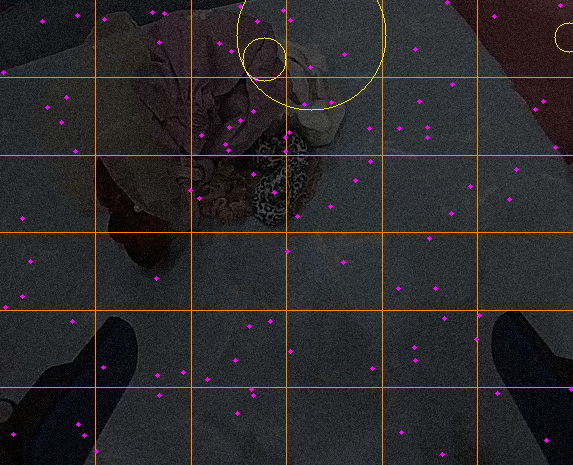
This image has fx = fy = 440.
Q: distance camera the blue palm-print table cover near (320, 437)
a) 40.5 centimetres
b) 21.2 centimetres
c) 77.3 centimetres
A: b) 21.2 centimetres
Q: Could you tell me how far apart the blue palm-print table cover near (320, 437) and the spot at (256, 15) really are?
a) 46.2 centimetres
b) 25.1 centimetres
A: a) 46.2 centimetres
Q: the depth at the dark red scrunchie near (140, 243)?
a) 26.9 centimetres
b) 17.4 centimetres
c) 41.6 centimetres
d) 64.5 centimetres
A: a) 26.9 centimetres
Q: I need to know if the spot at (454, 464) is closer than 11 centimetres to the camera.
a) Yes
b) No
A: b) No
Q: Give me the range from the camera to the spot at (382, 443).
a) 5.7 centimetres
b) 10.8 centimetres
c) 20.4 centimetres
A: c) 20.4 centimetres
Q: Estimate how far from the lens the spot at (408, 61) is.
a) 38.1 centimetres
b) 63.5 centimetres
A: a) 38.1 centimetres
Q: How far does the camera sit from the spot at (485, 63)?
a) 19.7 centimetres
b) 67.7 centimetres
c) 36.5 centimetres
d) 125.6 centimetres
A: c) 36.5 centimetres
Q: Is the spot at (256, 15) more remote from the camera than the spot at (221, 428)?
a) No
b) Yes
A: b) Yes
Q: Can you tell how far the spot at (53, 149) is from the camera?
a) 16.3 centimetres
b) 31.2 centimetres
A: b) 31.2 centimetres
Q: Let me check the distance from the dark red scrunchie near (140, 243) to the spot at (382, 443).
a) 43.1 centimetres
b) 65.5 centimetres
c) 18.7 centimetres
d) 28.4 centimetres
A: c) 18.7 centimetres
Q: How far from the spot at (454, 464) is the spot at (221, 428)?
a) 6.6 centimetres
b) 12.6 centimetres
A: b) 12.6 centimetres
